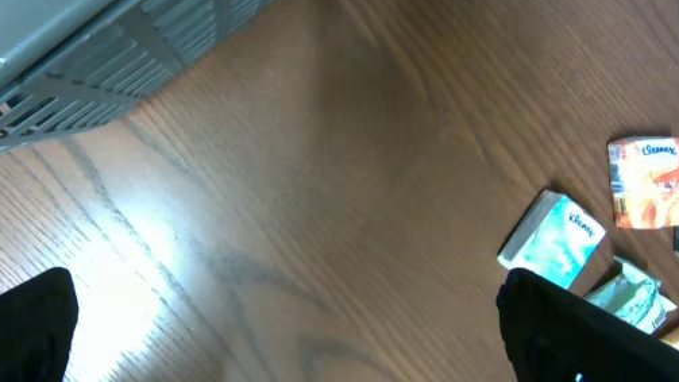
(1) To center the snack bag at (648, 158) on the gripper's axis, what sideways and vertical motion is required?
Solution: 29.7 cm right; 9.7 cm down
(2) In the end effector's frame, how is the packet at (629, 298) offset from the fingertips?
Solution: 29.8 cm right; 21.5 cm down; 20.5 cm forward
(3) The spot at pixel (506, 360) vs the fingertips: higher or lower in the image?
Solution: lower
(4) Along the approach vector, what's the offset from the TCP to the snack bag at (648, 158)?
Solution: 24.1 cm
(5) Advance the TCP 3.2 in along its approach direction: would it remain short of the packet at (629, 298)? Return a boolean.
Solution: true
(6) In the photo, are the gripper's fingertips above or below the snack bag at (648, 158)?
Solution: below
